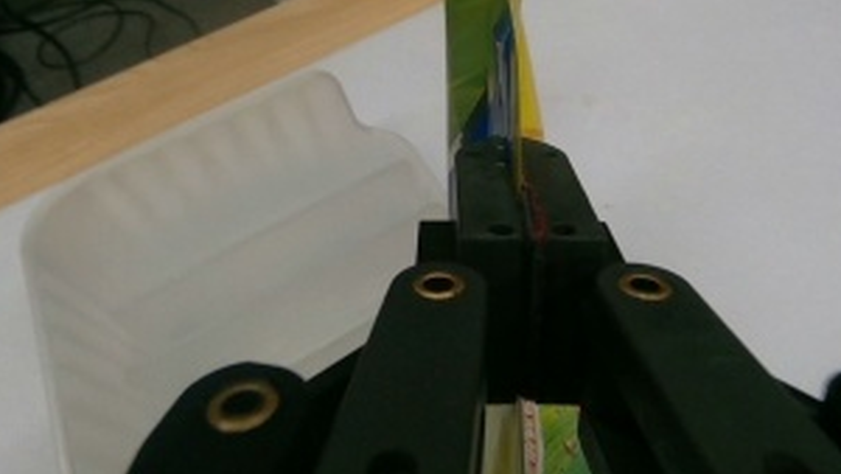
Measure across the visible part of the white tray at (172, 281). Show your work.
Physical span ≈ 17.8 cm
Edge pixels: (39, 368), (415, 150)
Span in the image = √((415 - 39)² + (368 - 150)²) = 435 px
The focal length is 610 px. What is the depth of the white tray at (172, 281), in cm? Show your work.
Distance = focal length × physical span / span in the image = 610 × 17.8 / 435 = 25.0 cm
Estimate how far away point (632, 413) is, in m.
0.06
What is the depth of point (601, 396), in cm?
7.4
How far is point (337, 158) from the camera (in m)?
0.28
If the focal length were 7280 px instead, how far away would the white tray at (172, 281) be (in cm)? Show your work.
Distance = focal length × physical span / span in the image = 7280 × 17.8 / 435 = 297.9 cm
